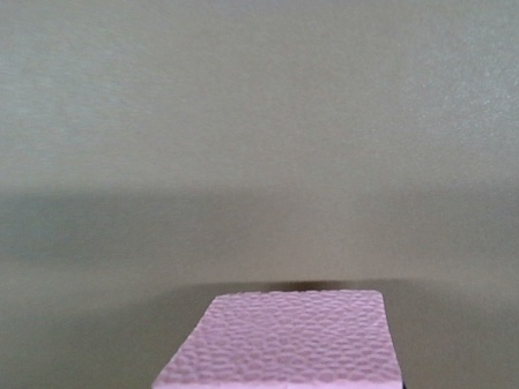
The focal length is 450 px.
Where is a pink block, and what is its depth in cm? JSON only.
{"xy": [282, 358], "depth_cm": 11.0}
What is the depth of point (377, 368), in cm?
10.6
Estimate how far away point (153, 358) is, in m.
0.197
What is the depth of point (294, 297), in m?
0.153
